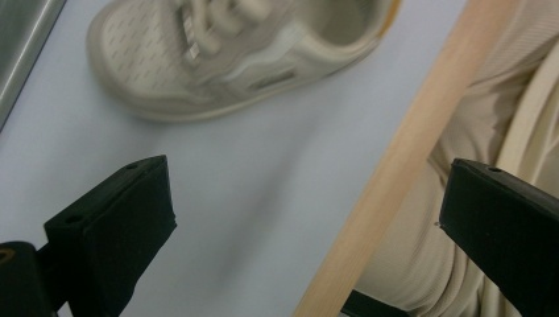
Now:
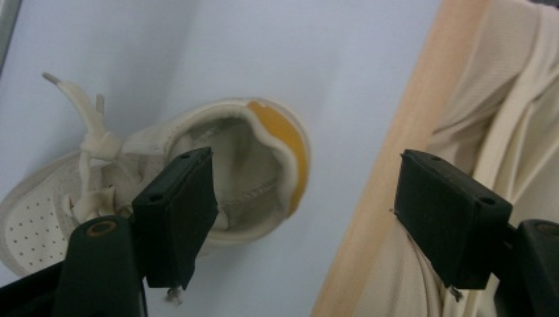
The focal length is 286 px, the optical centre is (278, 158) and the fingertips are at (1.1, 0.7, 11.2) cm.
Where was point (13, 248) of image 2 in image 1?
[106, 46]
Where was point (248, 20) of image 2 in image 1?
out of view
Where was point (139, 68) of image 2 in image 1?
out of view
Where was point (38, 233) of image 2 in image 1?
[137, 31]
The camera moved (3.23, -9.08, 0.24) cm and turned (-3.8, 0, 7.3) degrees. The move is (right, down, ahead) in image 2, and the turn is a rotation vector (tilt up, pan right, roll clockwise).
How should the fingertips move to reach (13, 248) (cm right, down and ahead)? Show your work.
In image 1: (106, 46)
Lens distortion: small
Without the rotation = (106, 46) rotated by (3.8, 0, -7.3) degrees = (87, 47)
Disparity in y = 47 - 248 = -201 px
Pixels from centre = 47 - 158 = -111 px
Depth = (focal length · move down - pixels from centre · move ahead) / disparity = (286 · (-9.08) - (-111) · 0.24) / (-201) = (-2596.88 - (-26.64)) / (-201) = -2570.24 / (-201) = 12.8 cm
Right of the camera = (x - centre x) · depth / focal length = (13 - 278) · 12.8 / 286 = -11.9 cm
Down from the camera = (y - centre y) · depth / focal length = (248 - 158) · 12.8 / 286 = 4.0 cm
Offset = (right, down, depth) - fingertips = (-11.9, 4.0, 12.8) - (1.1, 0.7, 11.2) = (-13.0, 3.3, 1.6) cm
Between the fingers? no
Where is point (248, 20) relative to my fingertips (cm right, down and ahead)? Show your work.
In image 1: out of view, so can't triangulate
Depth by eye ≈ 16.3 cm
Right of the camera = (x - centre x) · depth / focal length = (248 - 278) · 16.3 / 286 = -1.7 cm
Down from the camera = (y - centre y) · depth / focal length = (20 - 158) · 16.3 / 286 = -7.9 cm
Offset = (right, down, depth) - fingertips = (-1.7, -7.9, 16.3) - (1.1, 0.7, 11.2) = (-2.8, -8.6, 5.1) cm
Between the fingers? no
